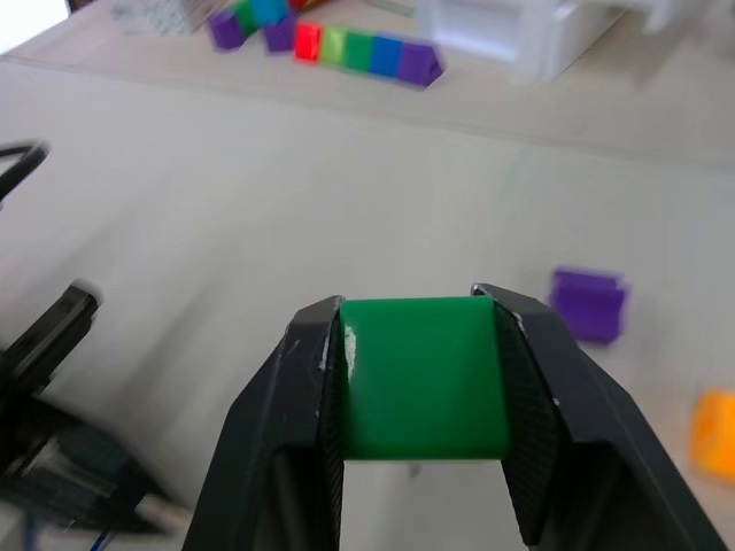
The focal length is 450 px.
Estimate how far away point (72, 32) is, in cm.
62.9
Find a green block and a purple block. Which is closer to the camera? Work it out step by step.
Green block: at (423, 375), depth ≈ 7.8 cm
Purple block: at (587, 304), depth ≈ 19.7 cm
Compare the depths: 7.8 < 19.7
Closer: green block
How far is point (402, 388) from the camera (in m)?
0.078
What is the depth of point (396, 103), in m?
0.367
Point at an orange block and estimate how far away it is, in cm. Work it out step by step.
Pixel: (714, 432)
Opposite edges: (711, 389), (711, 478)
Apparent span = 478 − 389 = 89 px
Physical span ≈ 3.1 cm
Depth = focal length × physical span / apparent span = 450 × 3.1 / 89 = 15.7 cm
